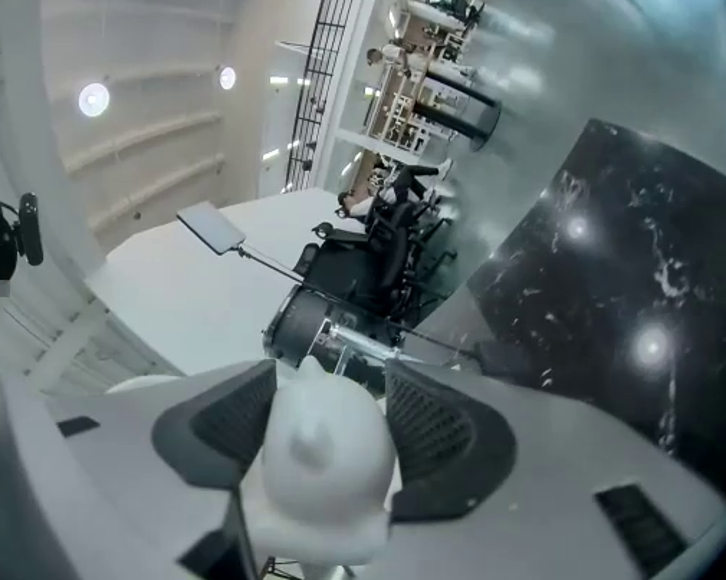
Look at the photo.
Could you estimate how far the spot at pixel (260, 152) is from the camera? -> Looking through the camera, the spot at pixel (260, 152) is about 524 cm away.
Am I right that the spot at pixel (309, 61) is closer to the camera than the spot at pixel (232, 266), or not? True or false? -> False
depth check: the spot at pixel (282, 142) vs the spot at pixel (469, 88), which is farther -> Of the spot at pixel (282, 142) and the spot at pixel (469, 88), the more distant from the viewpoint is the spot at pixel (282, 142).
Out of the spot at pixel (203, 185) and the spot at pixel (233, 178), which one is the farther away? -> Between the spot at pixel (203, 185) and the spot at pixel (233, 178), the greater distance from the camera belongs to the spot at pixel (233, 178).
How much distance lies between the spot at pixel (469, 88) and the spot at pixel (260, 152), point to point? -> A string stretched from the spot at pixel (469, 88) to the spot at pixel (260, 152) would measure 610 cm.
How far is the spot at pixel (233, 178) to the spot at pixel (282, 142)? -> As the crow flies, the spot at pixel (233, 178) to the spot at pixel (282, 142) is 213 cm.
